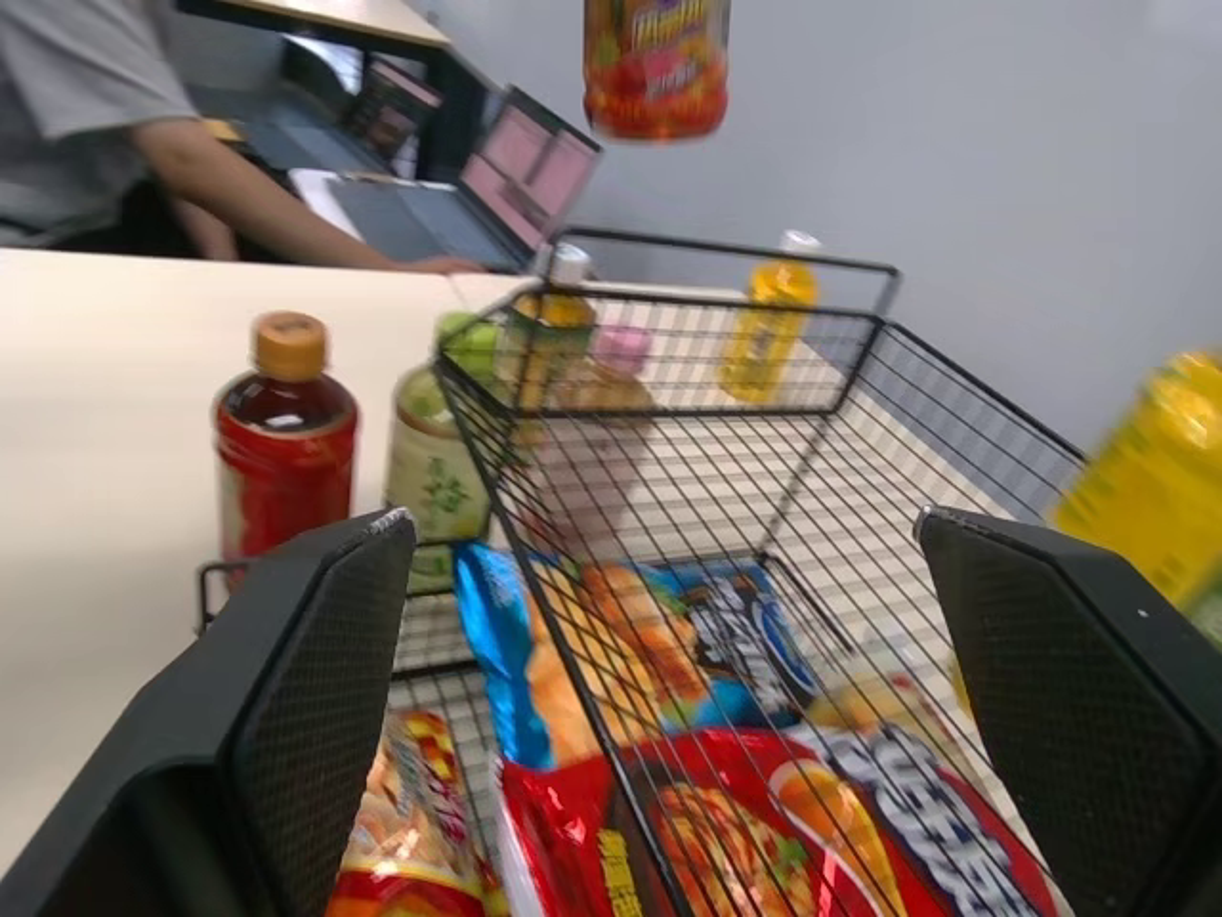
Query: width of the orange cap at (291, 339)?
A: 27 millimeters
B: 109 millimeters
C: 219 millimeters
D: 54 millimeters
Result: A
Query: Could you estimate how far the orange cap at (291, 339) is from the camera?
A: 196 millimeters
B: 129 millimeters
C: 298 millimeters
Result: C
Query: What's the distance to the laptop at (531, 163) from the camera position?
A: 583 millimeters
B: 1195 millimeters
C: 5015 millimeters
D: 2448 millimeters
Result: B
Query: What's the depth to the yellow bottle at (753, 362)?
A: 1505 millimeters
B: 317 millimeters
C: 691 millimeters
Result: C
